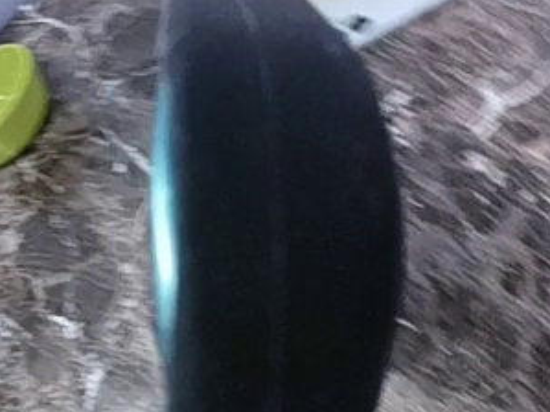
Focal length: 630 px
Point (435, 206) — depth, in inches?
roughly 13.0 in
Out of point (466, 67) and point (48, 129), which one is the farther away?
point (48, 129)
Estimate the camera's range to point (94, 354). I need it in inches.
roughly 14.3 in
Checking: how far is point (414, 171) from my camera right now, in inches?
roughly 13.5 in
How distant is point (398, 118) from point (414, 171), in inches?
roughly 1.5 in
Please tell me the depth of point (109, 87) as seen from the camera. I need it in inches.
roughly 19.0 in
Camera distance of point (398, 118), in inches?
roughly 14.4 in
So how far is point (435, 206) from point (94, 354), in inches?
roughly 8.5 in
